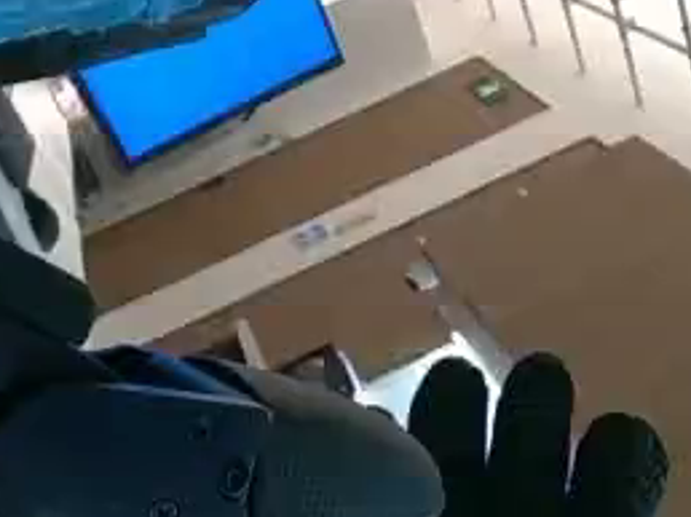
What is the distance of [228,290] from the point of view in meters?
4.369

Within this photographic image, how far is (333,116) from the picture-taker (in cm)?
548.9

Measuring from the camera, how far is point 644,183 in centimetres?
392.8

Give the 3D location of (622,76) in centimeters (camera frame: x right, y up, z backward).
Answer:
(125.1, 83.0, -483.1)

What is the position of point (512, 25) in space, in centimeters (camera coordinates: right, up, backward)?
(88.9, 125.1, -565.9)

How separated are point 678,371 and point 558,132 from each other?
1.721 meters

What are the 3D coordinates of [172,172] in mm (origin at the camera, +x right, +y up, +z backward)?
(-893, 443, -5361)

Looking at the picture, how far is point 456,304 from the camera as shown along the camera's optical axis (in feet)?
12.278

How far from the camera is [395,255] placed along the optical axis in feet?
13.668

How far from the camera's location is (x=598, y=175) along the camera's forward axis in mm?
4072

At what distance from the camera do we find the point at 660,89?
4.621m

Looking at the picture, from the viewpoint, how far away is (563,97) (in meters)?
4.839

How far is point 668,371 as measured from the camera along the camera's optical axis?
313.0cm
